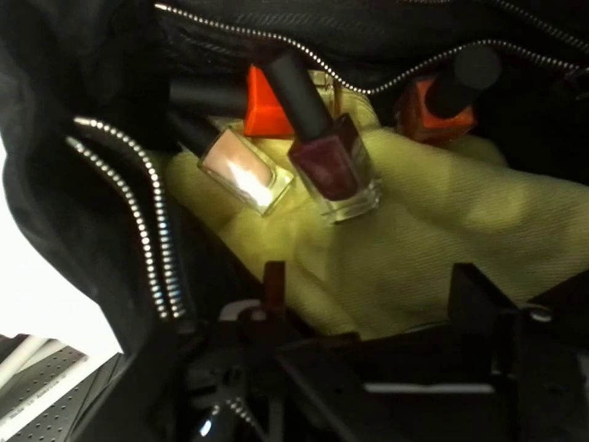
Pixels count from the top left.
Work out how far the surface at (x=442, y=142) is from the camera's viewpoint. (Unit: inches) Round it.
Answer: I'd say 9 in.
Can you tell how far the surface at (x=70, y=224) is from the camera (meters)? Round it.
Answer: Estimated at 0.13 m.
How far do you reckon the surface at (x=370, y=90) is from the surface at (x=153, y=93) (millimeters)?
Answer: Best guess: 98 mm.
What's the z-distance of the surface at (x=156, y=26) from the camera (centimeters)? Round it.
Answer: The surface at (x=156, y=26) sits about 18 cm away.
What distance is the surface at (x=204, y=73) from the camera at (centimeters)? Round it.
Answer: Approximately 21 cm.
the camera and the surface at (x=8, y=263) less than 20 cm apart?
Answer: No.
